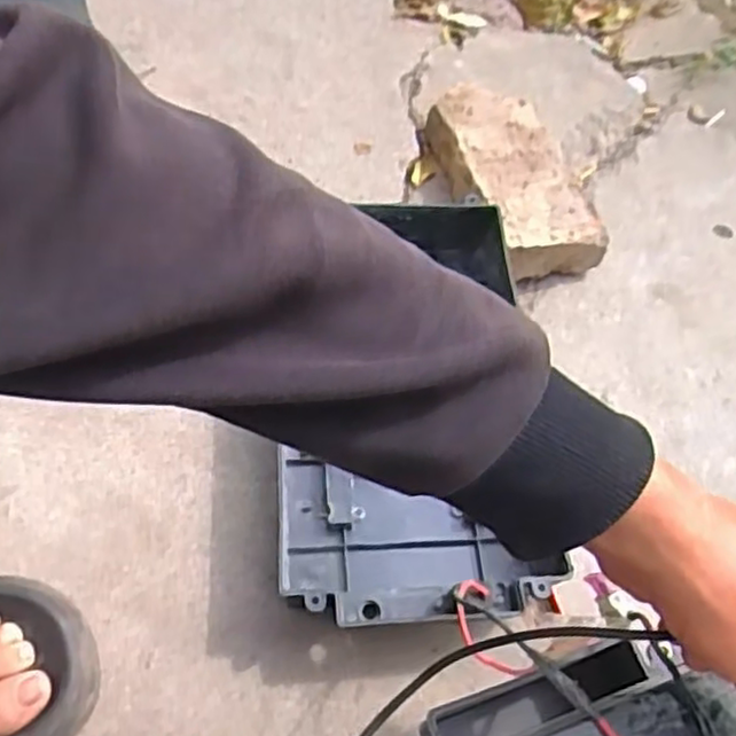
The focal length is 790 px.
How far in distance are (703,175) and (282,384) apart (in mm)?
743

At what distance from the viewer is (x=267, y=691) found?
519mm

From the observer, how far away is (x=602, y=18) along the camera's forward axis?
1.054m

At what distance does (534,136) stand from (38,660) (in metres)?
0.612

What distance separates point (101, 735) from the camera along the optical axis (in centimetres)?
50.0

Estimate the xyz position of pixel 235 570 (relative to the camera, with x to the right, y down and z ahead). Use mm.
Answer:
(-94, 144, 559)

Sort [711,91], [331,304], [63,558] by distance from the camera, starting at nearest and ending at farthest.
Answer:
[331,304]
[63,558]
[711,91]

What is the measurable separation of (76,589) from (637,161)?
2.216 feet

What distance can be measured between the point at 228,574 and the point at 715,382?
438 mm

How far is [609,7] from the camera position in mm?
1070

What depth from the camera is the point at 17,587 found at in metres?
0.515

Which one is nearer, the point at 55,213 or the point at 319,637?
the point at 55,213

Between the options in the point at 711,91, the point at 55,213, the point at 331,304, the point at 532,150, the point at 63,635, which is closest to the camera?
the point at 55,213

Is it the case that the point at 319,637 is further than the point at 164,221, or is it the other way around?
the point at 319,637

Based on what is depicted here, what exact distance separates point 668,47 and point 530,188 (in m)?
0.423

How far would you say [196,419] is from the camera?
626mm

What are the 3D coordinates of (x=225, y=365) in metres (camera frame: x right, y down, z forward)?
(-0.040, -0.001, 0.218)

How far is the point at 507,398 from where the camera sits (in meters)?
0.246

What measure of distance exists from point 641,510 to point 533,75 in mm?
750

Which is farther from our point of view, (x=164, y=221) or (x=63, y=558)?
(x=63, y=558)

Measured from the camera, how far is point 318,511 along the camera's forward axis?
1.891 feet

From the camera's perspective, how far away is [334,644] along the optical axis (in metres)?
0.537

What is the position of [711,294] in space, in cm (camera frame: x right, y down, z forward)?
(32.3, -7.0, 74.2)
